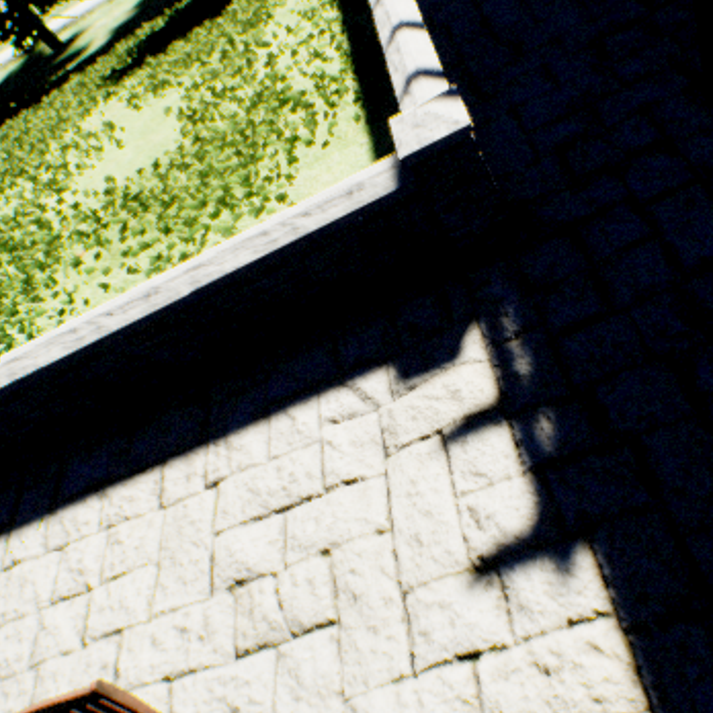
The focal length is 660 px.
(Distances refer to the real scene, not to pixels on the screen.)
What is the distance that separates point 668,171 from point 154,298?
3435 mm

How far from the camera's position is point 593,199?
413cm

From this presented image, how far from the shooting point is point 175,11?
46.3ft

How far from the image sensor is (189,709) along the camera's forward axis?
11.8 ft

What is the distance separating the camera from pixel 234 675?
3.57 m

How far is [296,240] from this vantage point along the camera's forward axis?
417 cm

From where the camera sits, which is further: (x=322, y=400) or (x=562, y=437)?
(x=322, y=400)

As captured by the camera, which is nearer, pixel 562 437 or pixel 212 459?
pixel 562 437

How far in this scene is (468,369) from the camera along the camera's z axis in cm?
389

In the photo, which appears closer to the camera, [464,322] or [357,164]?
[464,322]

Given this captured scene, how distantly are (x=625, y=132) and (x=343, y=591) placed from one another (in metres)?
3.49

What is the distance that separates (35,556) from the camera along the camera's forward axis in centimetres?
495

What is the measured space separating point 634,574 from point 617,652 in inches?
13.1

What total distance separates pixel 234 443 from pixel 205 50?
26.2 feet

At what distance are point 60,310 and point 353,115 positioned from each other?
348cm

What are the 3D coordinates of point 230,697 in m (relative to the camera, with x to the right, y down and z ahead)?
(-0.62, 1.75, 3.51)

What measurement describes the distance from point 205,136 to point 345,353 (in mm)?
4632

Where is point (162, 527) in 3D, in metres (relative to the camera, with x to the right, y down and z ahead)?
(-1.22, 1.10, 4.47)

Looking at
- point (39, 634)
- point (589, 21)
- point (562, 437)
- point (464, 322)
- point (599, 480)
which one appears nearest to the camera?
point (599, 480)

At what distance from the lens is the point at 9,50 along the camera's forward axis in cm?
2221

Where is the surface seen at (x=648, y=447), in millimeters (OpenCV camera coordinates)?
(1430, 446, 3048)

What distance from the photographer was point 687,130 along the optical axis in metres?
4.04

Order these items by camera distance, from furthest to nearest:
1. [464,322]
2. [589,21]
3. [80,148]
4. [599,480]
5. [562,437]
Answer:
1. [80,148]
2. [589,21]
3. [464,322]
4. [562,437]
5. [599,480]
